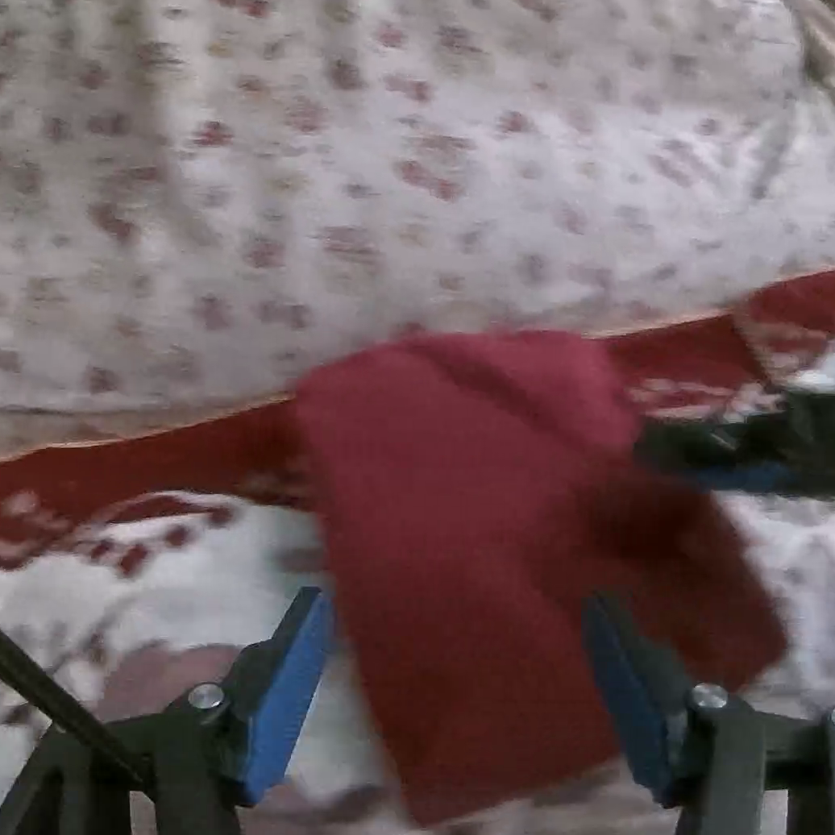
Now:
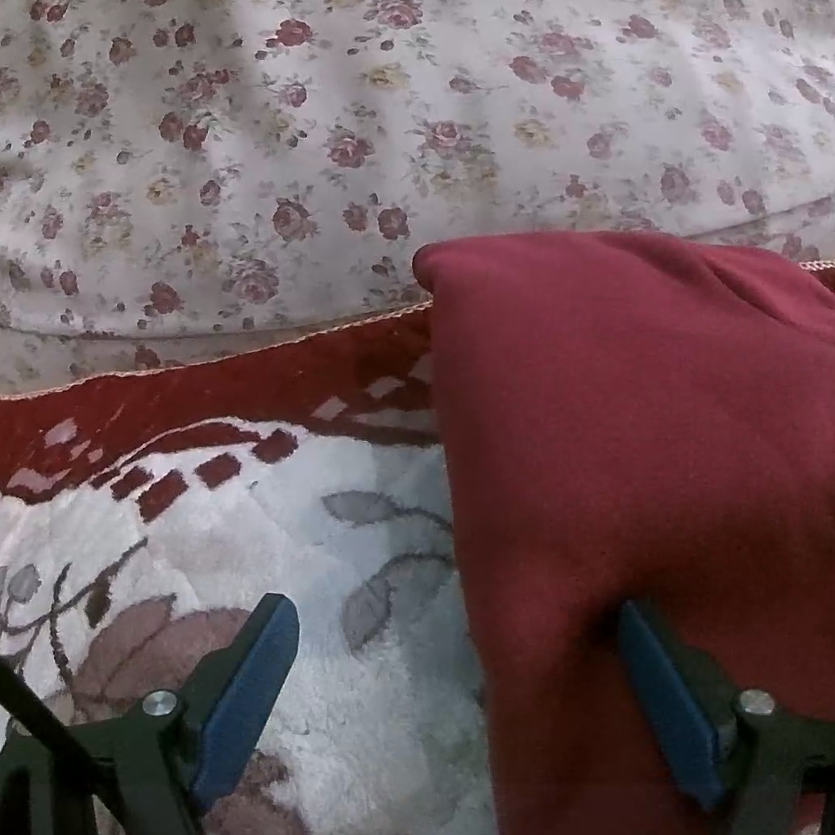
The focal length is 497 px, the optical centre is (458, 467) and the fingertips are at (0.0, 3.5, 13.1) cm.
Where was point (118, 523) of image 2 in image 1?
[99, 584]
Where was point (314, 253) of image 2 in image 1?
[233, 342]
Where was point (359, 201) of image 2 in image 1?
[269, 299]
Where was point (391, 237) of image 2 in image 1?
[297, 328]
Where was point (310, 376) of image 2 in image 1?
[237, 452]
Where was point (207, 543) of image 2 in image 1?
[183, 595]
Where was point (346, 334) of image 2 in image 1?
[261, 413]
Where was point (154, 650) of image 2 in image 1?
[159, 684]
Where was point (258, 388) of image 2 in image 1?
[193, 463]
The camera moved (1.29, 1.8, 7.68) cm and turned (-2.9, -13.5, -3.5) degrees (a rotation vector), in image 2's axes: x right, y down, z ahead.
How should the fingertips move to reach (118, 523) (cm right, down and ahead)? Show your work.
Match in image 1: (99, 584)
Lens distortion: too large to triangulate
Depth ≈ 20.4 cm
Right of the camera ≈ -17.0 cm
Down from the camera ≈ 2.8 cm
Offset = (right, down, depth) − fingertips = (-17.0, 2.8, 20.4) − (0.0, 3.5, 13.1) = (-17.0, -0.7, 7.3) cm
Between the fingers? no
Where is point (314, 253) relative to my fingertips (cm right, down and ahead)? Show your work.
Match in image 1: (233, 342)
Lens distortion: too large to triangulate
Depth ≈ 29.5 cm
Right of the camera ≈ -9.4 cm
Down from the camera ≈ -14.0 cm
Offset = (right, down, depth) − fingertips = (-9.4, -14.0, 29.5) − (0.0, 3.5, 13.1) = (-9.4, -17.5, 16.4) cm
Between the fingers? no
